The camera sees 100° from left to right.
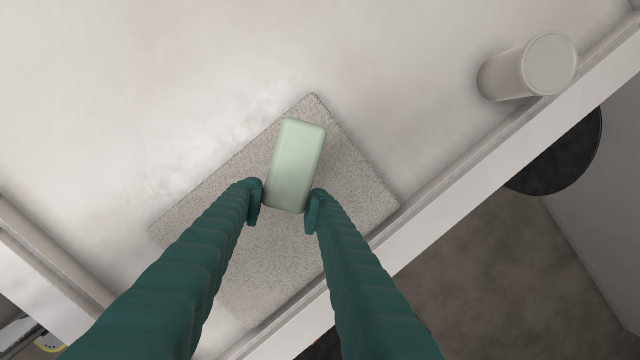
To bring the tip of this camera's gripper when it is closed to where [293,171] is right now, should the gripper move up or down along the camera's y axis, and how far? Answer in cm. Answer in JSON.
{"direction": "up", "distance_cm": 3.6}

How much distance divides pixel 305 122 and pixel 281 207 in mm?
93

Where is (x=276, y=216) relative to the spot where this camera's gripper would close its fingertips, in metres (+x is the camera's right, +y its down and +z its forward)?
(-0.046, 0.045, 0.234)

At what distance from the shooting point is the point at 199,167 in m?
0.524

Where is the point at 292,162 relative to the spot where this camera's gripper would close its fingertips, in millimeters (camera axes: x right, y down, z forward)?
(11, -46, -16)

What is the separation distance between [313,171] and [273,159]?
44 millimetres

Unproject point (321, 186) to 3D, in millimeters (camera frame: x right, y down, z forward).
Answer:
(3, 13, 535)

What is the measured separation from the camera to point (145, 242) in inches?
20.96

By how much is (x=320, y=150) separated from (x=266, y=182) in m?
0.067

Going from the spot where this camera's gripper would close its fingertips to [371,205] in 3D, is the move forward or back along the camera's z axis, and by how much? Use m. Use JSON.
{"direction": "forward", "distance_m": 0.254}

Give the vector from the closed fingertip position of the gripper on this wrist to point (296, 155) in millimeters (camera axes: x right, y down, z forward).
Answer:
(15, -53, -17)

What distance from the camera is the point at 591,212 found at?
1328 millimetres

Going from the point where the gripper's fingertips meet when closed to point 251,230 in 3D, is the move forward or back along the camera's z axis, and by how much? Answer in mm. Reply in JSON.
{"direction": "forward", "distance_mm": 233}

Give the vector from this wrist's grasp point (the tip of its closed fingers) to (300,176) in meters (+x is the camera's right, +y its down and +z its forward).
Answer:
(0.019, -0.031, -0.013)

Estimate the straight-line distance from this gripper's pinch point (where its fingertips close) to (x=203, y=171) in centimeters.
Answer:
29.7

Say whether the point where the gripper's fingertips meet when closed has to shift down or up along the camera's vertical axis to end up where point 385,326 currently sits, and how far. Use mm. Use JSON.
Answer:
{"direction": "down", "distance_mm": 21}

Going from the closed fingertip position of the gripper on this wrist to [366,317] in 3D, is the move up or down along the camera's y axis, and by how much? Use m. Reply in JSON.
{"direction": "down", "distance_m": 0.022}

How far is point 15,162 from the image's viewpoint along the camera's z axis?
0.485m

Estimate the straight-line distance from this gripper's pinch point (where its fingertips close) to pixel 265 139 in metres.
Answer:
0.243

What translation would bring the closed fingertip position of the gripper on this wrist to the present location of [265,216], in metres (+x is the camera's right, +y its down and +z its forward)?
(-0.067, 0.044, 0.232)
